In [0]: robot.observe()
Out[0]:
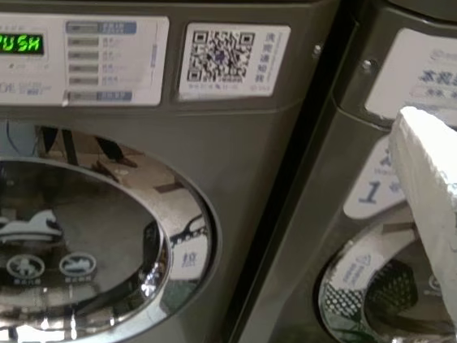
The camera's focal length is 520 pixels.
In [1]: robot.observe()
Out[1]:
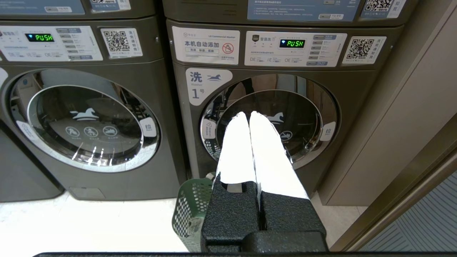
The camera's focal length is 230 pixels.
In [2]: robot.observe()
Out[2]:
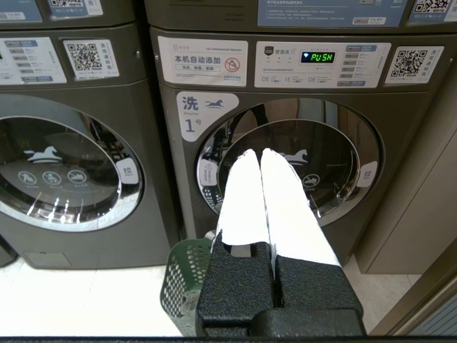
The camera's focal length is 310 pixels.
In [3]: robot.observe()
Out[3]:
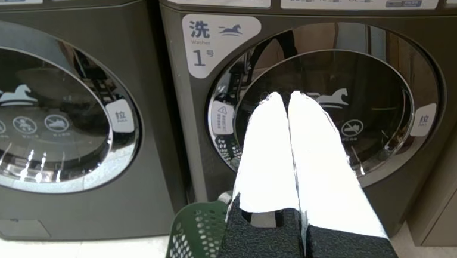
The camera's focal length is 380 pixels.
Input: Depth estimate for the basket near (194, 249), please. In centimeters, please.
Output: 121 cm
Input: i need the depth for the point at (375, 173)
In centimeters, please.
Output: 104 cm
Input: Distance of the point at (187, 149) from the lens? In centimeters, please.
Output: 106 cm
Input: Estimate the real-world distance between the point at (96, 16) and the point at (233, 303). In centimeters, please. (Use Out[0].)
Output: 74 cm
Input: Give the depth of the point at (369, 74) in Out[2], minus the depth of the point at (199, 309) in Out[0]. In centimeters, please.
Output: -24 cm
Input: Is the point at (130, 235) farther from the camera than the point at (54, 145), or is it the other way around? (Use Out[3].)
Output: The point at (130, 235)
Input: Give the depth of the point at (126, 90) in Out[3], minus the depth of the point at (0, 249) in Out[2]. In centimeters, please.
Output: -39 cm
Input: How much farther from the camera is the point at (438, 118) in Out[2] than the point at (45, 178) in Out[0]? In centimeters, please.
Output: 20 cm
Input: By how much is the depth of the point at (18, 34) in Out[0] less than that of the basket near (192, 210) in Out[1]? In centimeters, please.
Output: 76 cm
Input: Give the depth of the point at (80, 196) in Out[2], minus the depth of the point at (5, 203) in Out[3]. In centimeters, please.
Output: -18 cm
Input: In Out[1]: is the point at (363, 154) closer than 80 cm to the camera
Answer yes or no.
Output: No
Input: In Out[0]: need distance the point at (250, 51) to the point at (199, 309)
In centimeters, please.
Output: 54 cm
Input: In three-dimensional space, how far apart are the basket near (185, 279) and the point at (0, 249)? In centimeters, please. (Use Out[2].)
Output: 80 cm
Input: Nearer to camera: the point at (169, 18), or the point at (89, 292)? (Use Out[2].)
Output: The point at (169, 18)
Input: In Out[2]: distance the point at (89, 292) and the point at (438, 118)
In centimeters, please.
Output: 140 cm
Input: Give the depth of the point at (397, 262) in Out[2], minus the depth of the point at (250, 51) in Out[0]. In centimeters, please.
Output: 74 cm
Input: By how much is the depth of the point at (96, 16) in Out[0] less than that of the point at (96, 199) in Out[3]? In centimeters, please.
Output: 73 cm
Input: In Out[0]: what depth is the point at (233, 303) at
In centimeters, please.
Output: 107 cm
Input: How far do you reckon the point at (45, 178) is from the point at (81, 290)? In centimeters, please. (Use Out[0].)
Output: 27 cm
